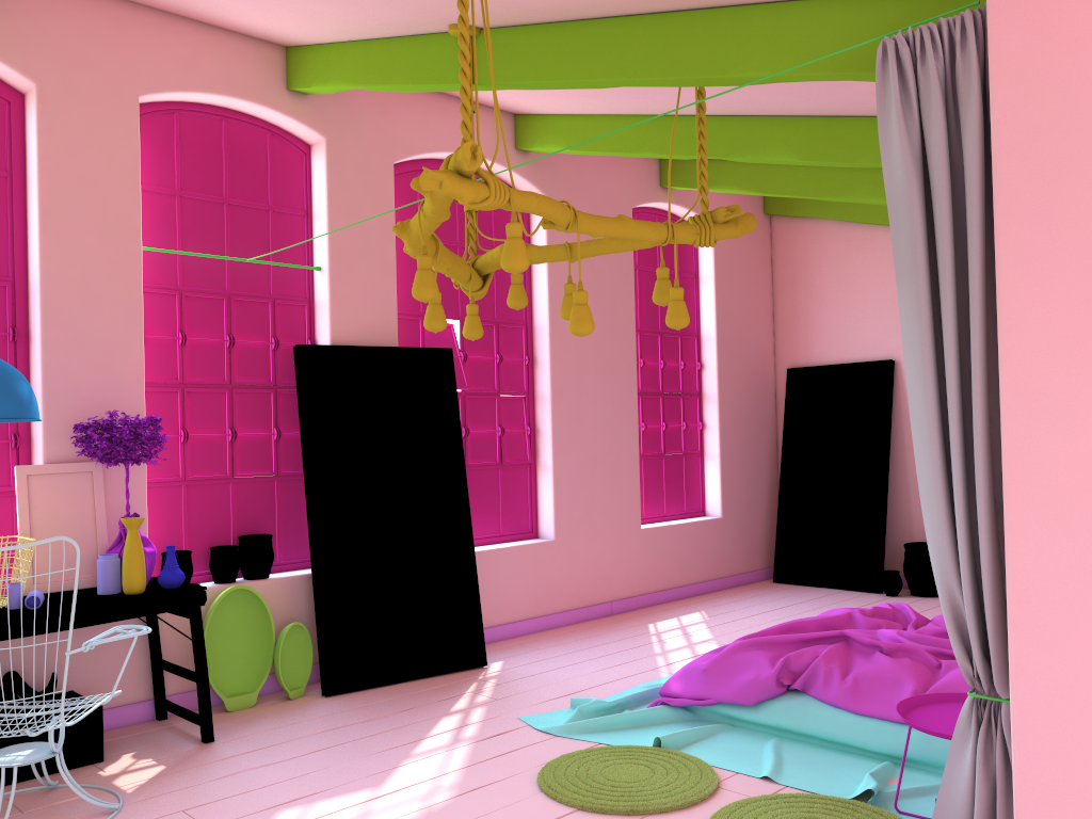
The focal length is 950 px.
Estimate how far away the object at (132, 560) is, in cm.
481.4
